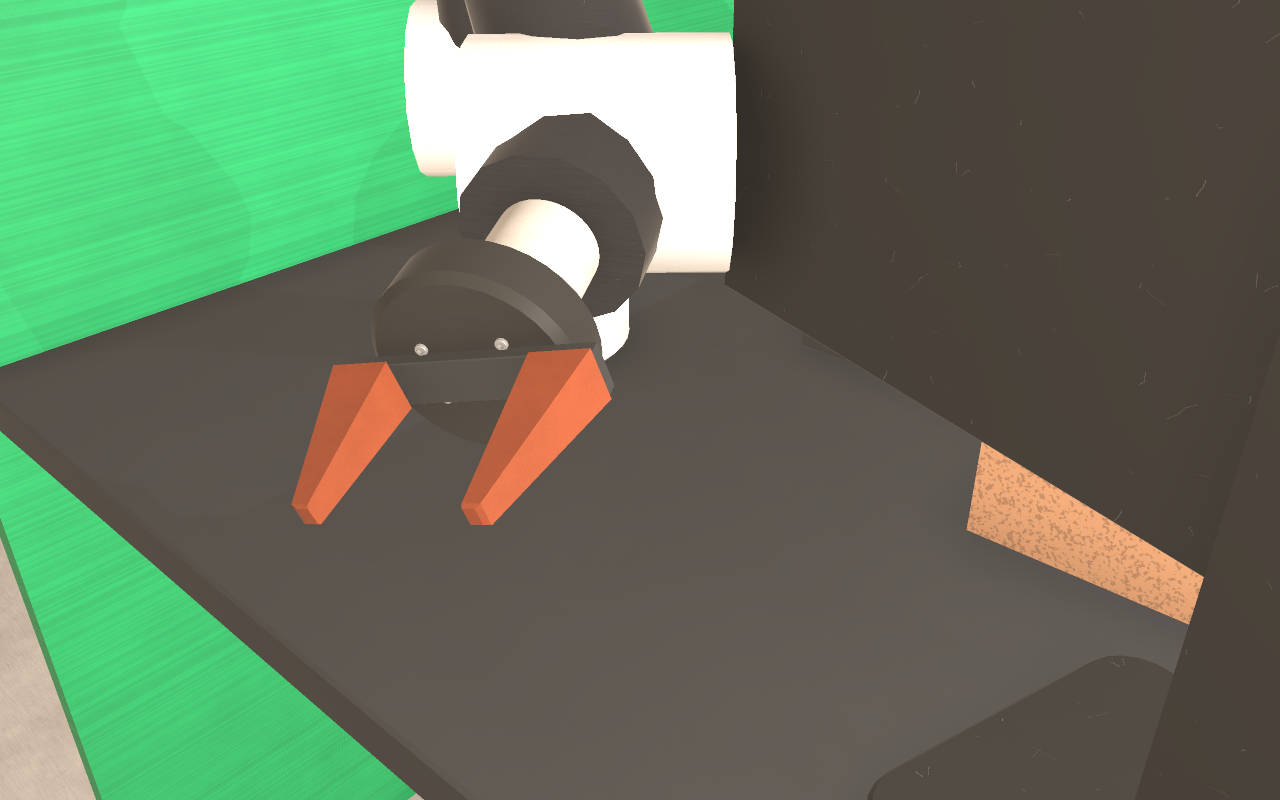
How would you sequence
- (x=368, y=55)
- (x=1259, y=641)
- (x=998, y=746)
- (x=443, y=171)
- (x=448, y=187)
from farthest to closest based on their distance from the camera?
1. (x=448, y=187)
2. (x=368, y=55)
3. (x=443, y=171)
4. (x=998, y=746)
5. (x=1259, y=641)

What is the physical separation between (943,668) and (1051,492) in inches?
4.37

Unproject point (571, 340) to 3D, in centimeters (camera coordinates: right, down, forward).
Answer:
(-2.4, -2.1, 39.6)

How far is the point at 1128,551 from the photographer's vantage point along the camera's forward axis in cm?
54.5

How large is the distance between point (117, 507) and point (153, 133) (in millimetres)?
300

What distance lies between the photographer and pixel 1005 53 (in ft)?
1.24

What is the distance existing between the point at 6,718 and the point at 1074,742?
4.388 ft

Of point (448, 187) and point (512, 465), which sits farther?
point (448, 187)

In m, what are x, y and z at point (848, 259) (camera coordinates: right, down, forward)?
(0.088, -0.059, 0.475)

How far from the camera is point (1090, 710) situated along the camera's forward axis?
479 mm

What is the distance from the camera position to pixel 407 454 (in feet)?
2.21

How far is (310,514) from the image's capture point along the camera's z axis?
0.38 metres

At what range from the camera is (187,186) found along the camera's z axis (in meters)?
0.83

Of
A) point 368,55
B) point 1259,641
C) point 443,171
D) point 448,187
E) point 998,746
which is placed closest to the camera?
point 1259,641

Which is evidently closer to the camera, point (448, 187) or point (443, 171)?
point (443, 171)

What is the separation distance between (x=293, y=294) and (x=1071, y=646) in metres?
0.61

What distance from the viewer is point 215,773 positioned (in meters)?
1.04

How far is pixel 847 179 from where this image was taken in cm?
46.2

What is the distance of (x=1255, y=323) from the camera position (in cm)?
32.6

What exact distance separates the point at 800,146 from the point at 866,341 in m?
0.09

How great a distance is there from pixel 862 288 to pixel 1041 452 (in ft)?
0.34

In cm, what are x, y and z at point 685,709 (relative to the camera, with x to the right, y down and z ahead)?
(2.0, 13.5, 49.4)
